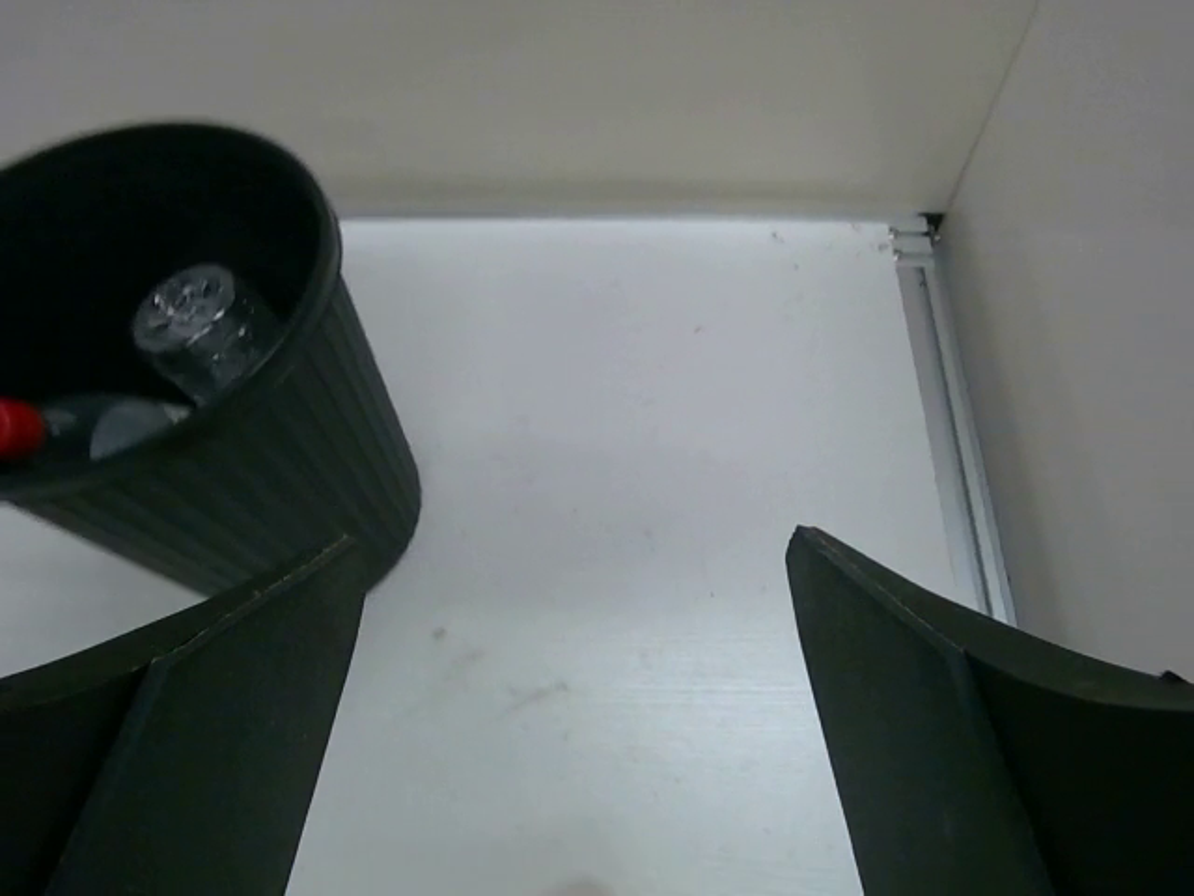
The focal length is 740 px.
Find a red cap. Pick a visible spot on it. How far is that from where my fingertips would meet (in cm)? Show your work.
Where the fingertips would meet: pixel (574, 549), depth ≈ 14.9 cm
Red cap: pixel (23, 428), depth ≈ 38.2 cm
Ahead = object depth - fingertip depth = 38.2 - 14.9 = 23.3 cm
Right of the fingertips ≈ -29.7 cm
Down from the fingertips ≈ -3.2 cm
Distance = √(ahead² + right² + down²) = √(23.3² + (-29.7)² + (-3.2)²) = 37.9 cm
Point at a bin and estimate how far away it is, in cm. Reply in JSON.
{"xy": [295, 462], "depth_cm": 38.8}
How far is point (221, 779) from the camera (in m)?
0.093
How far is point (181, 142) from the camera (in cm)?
41.2
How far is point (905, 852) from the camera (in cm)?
9.4
